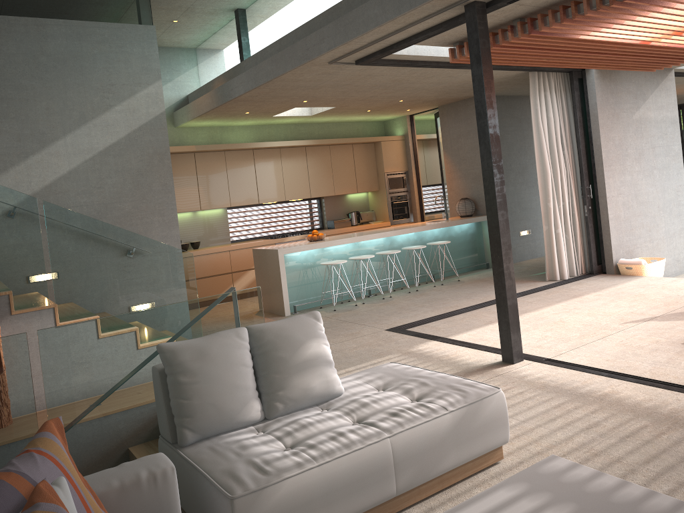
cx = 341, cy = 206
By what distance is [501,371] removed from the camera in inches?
183

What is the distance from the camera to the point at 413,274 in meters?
9.32

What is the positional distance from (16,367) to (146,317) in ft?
2.31

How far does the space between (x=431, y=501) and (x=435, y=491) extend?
58 millimetres

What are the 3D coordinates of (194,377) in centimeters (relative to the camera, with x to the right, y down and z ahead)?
(-73, 84, 291)

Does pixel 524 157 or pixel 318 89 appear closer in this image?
pixel 318 89

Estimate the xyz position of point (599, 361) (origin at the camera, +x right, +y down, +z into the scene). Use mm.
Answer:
(2041, 1227, 4679)

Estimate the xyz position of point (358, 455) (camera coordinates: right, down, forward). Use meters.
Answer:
(0.07, 1.10, 2.61)

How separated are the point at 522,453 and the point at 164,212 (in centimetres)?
507

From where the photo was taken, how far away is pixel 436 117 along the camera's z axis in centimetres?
1173

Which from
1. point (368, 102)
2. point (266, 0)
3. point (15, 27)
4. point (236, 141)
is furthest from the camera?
point (236, 141)

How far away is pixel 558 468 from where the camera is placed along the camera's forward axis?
2533mm

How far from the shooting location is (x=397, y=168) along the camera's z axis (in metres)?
11.6

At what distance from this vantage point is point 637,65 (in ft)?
25.0

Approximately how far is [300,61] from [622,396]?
171 inches

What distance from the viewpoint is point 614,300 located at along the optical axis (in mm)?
6749

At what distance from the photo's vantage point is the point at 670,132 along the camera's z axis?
30.6 ft

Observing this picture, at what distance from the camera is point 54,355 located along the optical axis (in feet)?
10.5

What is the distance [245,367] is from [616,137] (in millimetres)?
7264

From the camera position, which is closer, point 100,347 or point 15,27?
point 100,347

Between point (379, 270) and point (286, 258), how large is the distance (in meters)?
1.59

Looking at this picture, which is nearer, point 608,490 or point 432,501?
point 608,490

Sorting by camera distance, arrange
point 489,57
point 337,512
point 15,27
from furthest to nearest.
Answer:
point 15,27 → point 489,57 → point 337,512
